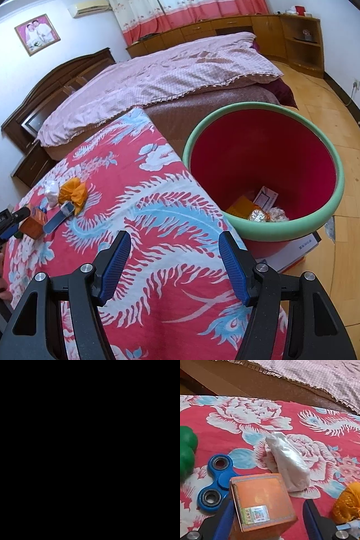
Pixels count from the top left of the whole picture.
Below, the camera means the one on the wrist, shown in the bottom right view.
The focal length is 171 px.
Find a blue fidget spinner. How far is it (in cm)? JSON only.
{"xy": [217, 480], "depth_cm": 17.2}
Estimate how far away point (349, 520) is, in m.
0.164
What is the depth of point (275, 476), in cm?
13.8
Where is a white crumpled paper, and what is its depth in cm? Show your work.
Location: (287, 461)
Endpoints: (276, 433), (303, 490)
Size in pixels = sqrt((303 - 276)^2 + (490 - 433)^2) = 63 px
True size: about 7.3 cm
Distance = focal length * true size / size in pixels = 171 * 7.3 / 63 = 19.8 cm
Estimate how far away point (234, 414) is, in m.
0.265
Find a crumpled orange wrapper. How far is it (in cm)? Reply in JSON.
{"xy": [355, 504], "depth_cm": 16.8}
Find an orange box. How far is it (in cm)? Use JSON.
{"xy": [263, 508], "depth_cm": 11.8}
